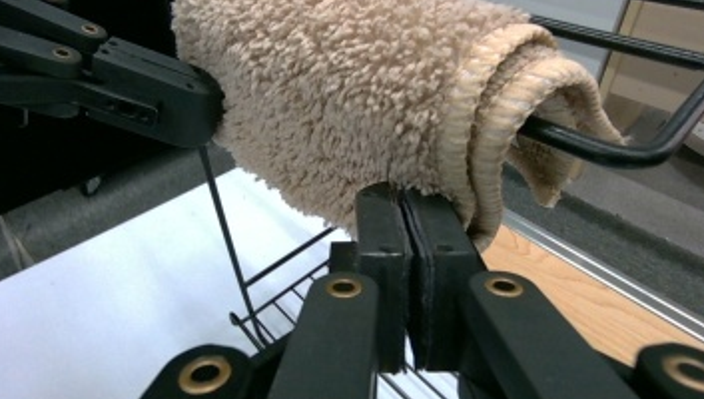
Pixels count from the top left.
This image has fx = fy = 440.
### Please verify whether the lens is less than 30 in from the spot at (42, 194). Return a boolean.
False

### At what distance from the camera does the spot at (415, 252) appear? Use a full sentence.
In camera coordinates, the spot at (415, 252) has a depth of 3.2 in.

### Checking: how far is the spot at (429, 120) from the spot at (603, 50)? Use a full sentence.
Measured point to point, the spot at (429, 120) and the spot at (603, 50) are 50.3 in apart.

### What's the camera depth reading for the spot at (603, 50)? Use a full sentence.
Measured from the camera, the spot at (603, 50) is 44.8 in away.

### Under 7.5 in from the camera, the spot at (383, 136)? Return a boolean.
True

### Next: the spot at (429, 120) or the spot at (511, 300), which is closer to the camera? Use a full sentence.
Depth-wise, of the spot at (429, 120) and the spot at (511, 300), the nearer is the spot at (511, 300).

